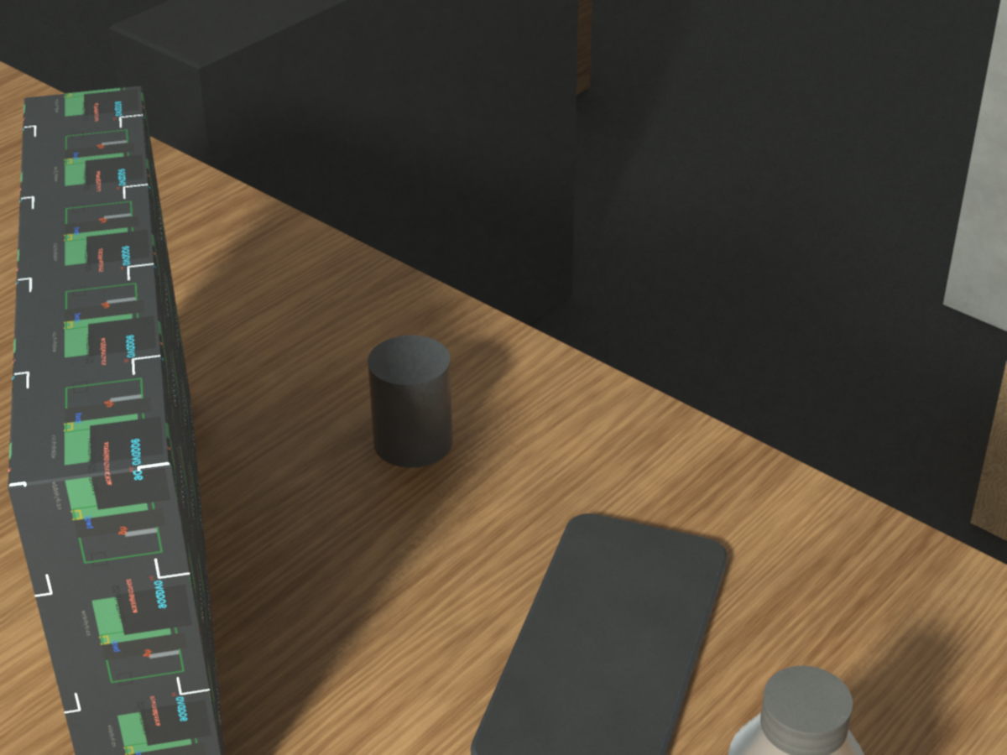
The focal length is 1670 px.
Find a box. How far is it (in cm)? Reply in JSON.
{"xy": [108, 436], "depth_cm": 56.6}
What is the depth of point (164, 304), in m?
0.688
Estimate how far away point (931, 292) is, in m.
2.569
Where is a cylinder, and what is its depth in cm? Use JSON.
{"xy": [410, 400], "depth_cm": 80.8}
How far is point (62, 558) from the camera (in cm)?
56.9
